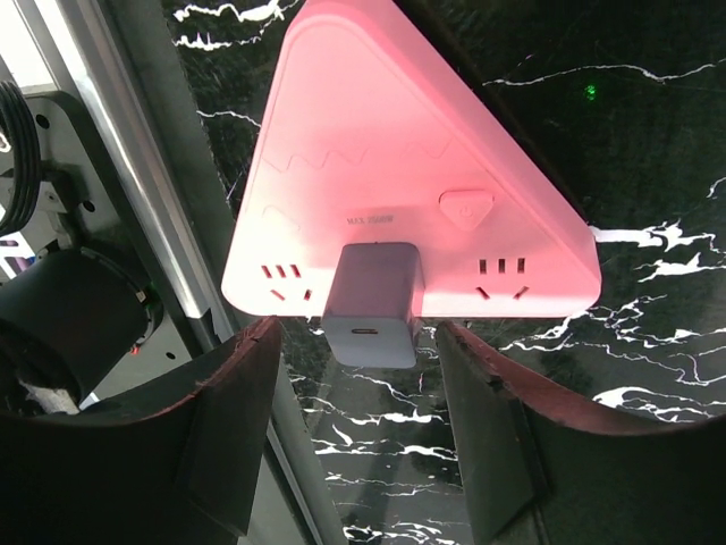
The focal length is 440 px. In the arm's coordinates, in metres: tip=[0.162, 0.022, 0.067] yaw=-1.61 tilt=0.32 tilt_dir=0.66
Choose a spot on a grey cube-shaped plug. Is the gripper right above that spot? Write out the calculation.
Grey cube-shaped plug: pixel (377, 292)
Going straight down, the gripper lands at: (359, 334)
Error right in the image: about 0.005 m
Error up in the image: about 0.017 m
Image right, in the arm's axes = (cos(yaw), sin(yaw)) = (cos(-1.61), sin(-1.61)) = (-0.039, -0.999)
Image up, in the arm's axes = (-sin(yaw), cos(yaw)) = (0.999, -0.039)
Move = error right * image right + error up * image up = 0.005 * (-0.039, -0.999) + 0.017 * (0.999, -0.039) = (0.017, -0.006) m
New position = tip + move = (0.162, 0.022) + (0.017, -0.006) = (0.179, 0.016) m
Length of the move = sqrt(0.017^2 + (-0.006)^2) = 0.018 m
Lined up (within 0.02 m)? 0.018 < 0.02, so yes
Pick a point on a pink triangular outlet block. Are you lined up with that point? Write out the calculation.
Pink triangular outlet block: pixel (379, 150)
Going straight down, the gripper lands at: (359, 334)
Error right in the image: about 0.002 m
Error up in the image: about 0.057 m
Image right, in the arm's axes = (cos(yaw), sin(yaw)) = (cos(-1.61), sin(-1.61)) = (-0.039, -0.999)
Image up, in the arm's axes = (-sin(yaw), cos(yaw)) = (0.999, -0.039)
Move = error right * image right + error up * image up = 0.002 * (-0.039, -0.999) + 0.057 * (0.999, -0.039) = (0.057, -0.004) m
New position = tip + move = (0.162, 0.022) + (0.057, -0.004) = (0.219, 0.018) m
Length of the move = sqrt(0.057^2 + (-0.004)^2) = 0.057 m
Lined up (within 0.02 m)? 0.057 >= 0.02, so no
